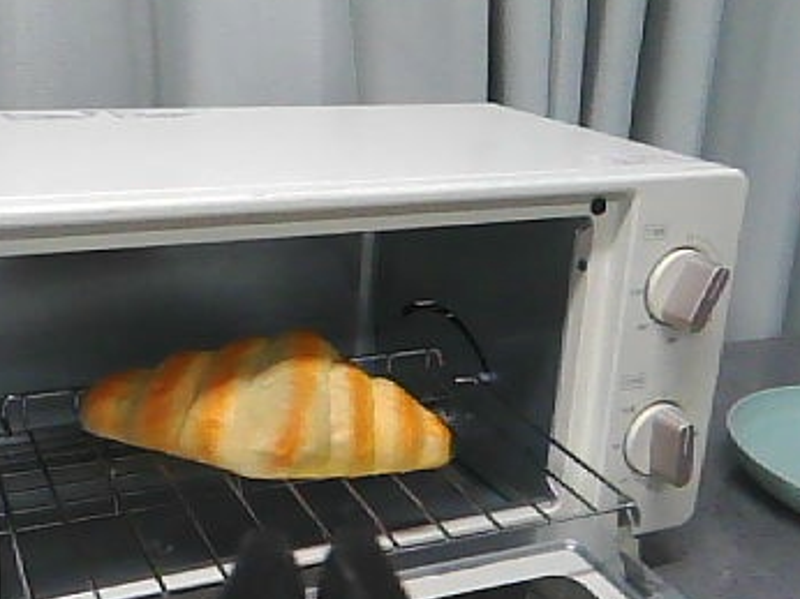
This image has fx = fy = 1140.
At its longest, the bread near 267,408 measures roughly 14.6 centimetres.
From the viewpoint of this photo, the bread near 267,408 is 44.9 centimetres away.
